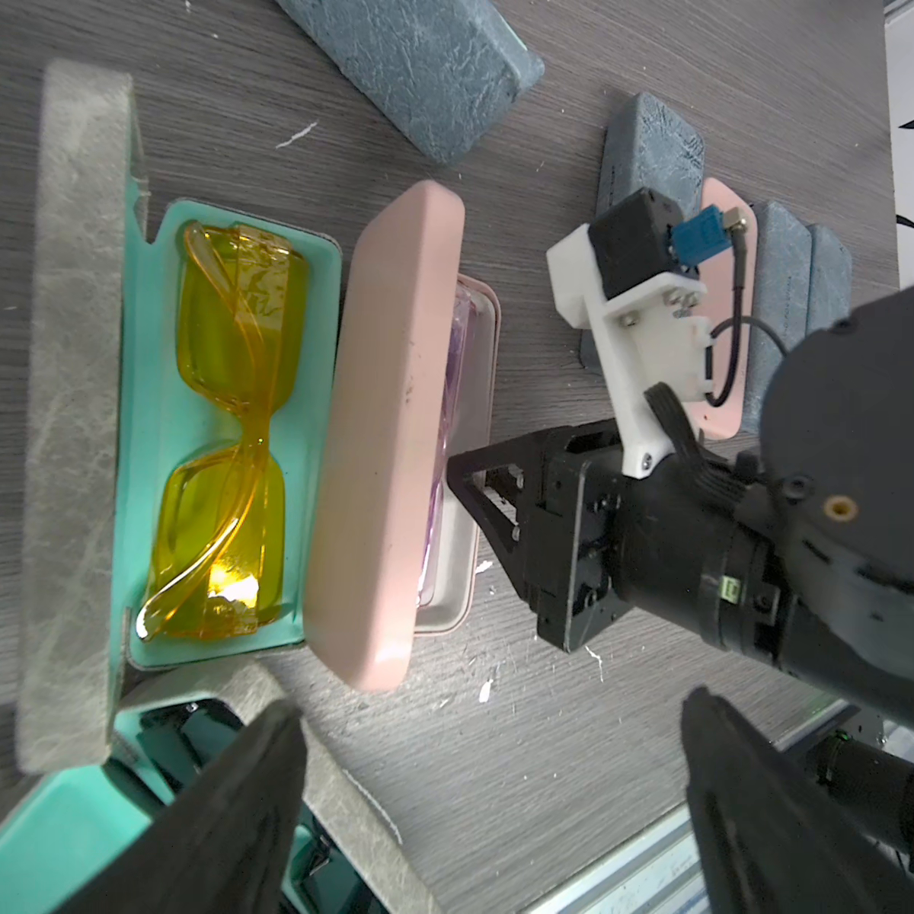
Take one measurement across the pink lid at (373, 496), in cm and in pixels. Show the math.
True span ≈ 15.6 cm
Endpoints: (350, 685), (412, 188)
Span in pixels = √((412 − 350)² + (685 − 188)²) = 501 px
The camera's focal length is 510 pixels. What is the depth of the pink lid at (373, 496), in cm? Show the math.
Distance from the camera = focal length × true span / span in pixels = 510 × 15.6 / 501 = 15.9 cm
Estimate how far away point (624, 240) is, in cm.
17.6
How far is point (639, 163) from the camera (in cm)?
30.6
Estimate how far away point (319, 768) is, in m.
0.170
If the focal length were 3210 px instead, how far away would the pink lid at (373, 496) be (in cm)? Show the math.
Distance from the camera = focal length × true span / span in pixels = 3210 × 15.6 / 501 = 100.0 cm
